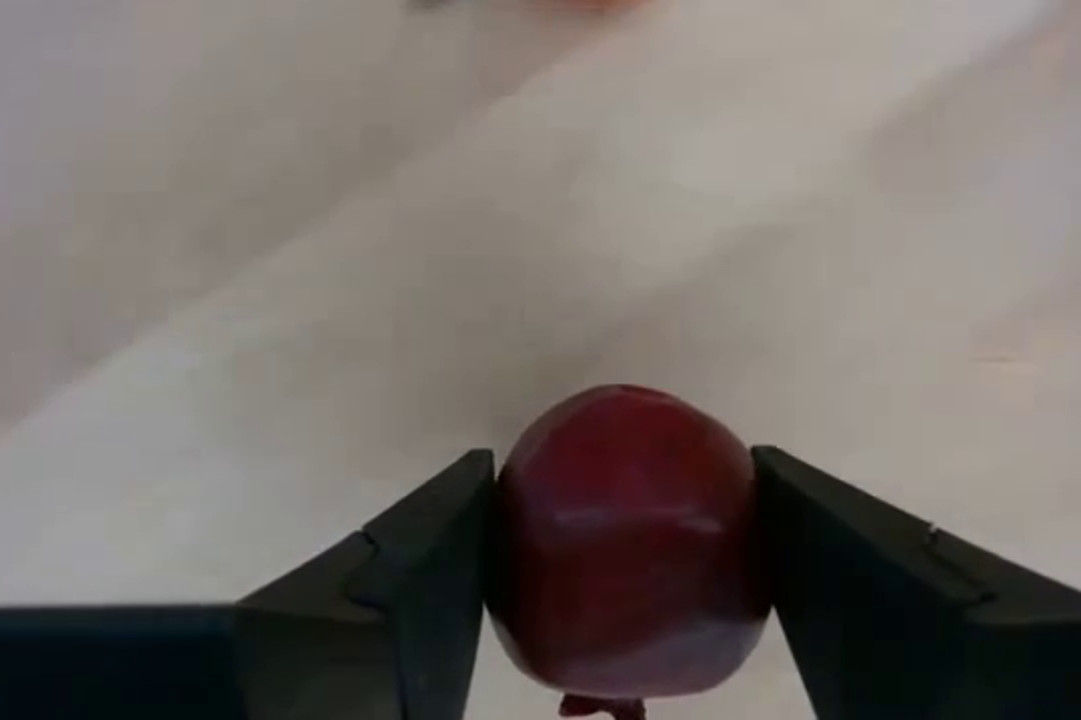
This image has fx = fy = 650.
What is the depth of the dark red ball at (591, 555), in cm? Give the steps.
True size: about 3.8 cm
Opposite edges: (494, 566), (759, 537)
Apparent size = sqrt((759 - 494)^2 + (566 - 537)^2) = 267 px
Distance = focal length * true size / apparent size = 650 * 3.8 / 267 = 9.3 cm
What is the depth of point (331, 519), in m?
0.13
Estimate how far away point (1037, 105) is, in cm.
13.7
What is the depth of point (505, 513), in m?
0.09
